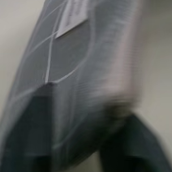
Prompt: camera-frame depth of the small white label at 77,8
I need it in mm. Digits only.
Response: 152

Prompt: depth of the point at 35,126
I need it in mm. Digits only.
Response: 66

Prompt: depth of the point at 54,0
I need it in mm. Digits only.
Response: 198

